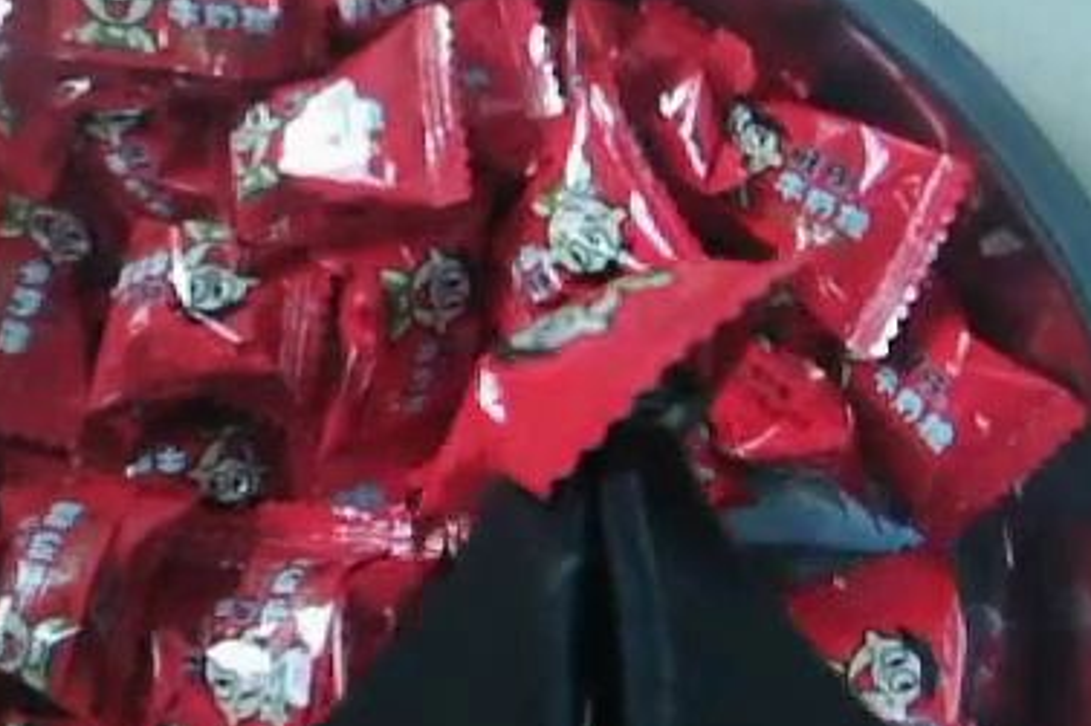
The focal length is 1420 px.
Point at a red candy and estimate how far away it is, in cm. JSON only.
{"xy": [959, 417], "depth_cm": 20.1}
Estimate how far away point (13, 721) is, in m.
0.206
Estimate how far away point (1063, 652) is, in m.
0.206
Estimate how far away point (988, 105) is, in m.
0.193
